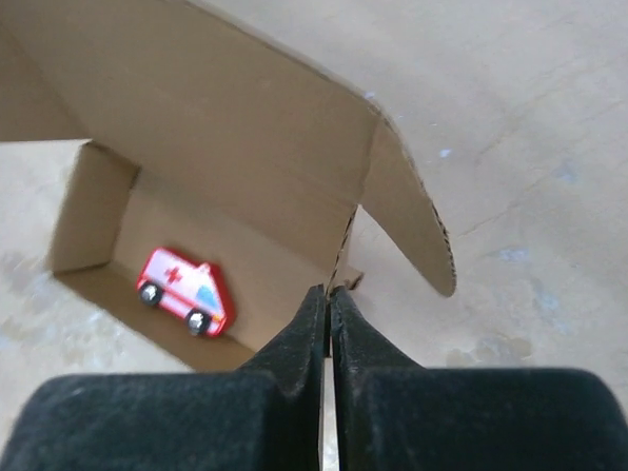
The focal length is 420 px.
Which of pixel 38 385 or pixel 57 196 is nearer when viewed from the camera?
pixel 38 385

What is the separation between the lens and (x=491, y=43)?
30.6 centimetres

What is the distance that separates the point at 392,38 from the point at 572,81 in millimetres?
135

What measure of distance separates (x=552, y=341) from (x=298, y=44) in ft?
0.933

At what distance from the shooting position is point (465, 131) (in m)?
0.298

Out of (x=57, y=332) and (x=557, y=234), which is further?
(x=57, y=332)

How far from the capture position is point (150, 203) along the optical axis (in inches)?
11.67

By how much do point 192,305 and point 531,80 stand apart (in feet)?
0.948

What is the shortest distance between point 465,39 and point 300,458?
1.072 ft

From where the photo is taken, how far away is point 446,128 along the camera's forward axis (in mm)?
300

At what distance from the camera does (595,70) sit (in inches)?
11.54

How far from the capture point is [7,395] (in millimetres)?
310

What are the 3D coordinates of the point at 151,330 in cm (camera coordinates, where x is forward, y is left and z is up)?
(26.9, 10.5, -6.1)

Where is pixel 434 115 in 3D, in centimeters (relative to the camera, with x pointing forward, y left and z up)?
(30.3, -8.9, 8.8)

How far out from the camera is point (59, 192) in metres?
0.331

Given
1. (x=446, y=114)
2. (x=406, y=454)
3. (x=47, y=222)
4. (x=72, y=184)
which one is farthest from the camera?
(x=47, y=222)

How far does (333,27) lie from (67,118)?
0.201 meters

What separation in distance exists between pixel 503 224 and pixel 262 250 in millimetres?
167

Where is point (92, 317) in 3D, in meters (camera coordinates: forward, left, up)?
(0.311, 0.166, -0.062)

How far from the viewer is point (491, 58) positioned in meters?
0.304

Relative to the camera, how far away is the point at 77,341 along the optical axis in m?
0.310

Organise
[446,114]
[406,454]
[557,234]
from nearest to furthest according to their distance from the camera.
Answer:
[406,454] → [557,234] → [446,114]
